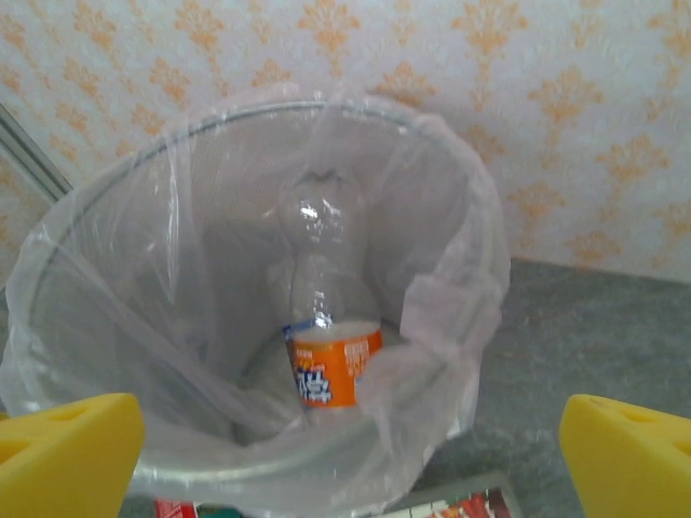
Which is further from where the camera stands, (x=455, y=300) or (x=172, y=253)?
(x=172, y=253)

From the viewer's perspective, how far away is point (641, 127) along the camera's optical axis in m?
0.369

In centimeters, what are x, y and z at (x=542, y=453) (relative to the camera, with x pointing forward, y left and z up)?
(39.3, -18.1, -18.6)

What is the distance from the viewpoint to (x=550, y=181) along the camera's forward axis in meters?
0.440

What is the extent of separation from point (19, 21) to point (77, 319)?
1.540 feet

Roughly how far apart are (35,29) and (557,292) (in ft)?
2.302

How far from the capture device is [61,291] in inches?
9.66

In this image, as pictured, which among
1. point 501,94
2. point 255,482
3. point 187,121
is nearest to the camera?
point 255,482

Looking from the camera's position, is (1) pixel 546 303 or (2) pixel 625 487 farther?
(1) pixel 546 303

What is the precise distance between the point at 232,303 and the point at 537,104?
0.338 meters

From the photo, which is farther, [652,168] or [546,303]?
[546,303]

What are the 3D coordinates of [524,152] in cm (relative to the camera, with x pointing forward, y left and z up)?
(42.4, -17.6, 10.4)

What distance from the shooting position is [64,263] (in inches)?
10.01

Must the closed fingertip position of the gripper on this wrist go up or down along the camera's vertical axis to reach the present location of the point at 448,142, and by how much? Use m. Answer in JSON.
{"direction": "up", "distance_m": 0.102}

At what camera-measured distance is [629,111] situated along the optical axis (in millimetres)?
362

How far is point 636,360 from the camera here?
0.434 metres

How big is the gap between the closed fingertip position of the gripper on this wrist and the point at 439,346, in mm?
84

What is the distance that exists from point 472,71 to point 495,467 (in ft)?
1.198

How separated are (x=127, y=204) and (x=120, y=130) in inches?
14.72

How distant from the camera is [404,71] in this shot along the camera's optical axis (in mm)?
398

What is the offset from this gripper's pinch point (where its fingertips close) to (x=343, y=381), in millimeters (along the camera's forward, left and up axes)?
(204, 5, -54)

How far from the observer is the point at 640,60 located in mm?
331

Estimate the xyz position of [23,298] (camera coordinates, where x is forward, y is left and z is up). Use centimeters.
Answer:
(22.6, 17.6, -2.3)

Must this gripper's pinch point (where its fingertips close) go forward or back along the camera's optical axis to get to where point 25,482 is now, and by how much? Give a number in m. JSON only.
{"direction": "back", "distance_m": 0.032}

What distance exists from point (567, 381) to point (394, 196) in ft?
0.936

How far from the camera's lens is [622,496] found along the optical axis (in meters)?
0.074

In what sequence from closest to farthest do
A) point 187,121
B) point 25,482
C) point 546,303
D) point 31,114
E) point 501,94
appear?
1. point 25,482
2. point 187,121
3. point 501,94
4. point 546,303
5. point 31,114
